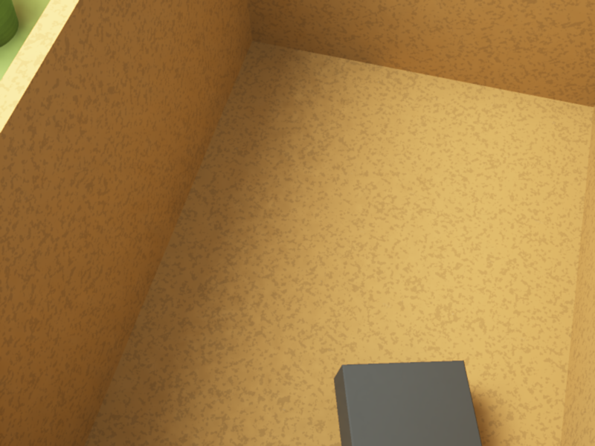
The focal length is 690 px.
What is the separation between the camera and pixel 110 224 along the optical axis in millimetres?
383

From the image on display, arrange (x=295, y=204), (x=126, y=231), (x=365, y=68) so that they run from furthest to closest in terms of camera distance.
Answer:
(x=365, y=68) > (x=295, y=204) > (x=126, y=231)

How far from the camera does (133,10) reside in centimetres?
35.1

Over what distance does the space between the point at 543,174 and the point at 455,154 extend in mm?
64

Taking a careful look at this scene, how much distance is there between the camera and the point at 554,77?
0.517 meters

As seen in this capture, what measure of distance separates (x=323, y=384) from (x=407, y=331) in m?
0.065

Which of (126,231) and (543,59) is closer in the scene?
(126,231)

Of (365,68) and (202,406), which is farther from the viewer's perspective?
(365,68)

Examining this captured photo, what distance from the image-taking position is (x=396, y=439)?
37.1 centimetres

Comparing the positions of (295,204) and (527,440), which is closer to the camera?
(527,440)

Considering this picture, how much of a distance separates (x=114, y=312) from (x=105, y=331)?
12 millimetres

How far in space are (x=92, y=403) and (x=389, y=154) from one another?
0.882 ft

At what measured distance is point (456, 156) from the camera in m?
0.513

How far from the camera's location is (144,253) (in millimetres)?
444

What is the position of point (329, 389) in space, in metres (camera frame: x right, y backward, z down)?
(0.020, -0.432, 0.104)

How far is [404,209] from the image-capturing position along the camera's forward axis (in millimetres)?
493

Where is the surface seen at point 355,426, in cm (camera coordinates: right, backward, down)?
(3.1, -37.1, 10.9)

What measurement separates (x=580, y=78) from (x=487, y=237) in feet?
0.470

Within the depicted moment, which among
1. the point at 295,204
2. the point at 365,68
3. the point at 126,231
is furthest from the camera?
the point at 365,68

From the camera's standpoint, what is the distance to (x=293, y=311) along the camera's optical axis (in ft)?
1.503

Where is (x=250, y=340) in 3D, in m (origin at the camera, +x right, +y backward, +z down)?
(-0.031, -0.449, 0.077)

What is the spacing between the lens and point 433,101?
0.539 metres

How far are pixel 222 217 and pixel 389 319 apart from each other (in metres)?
0.139
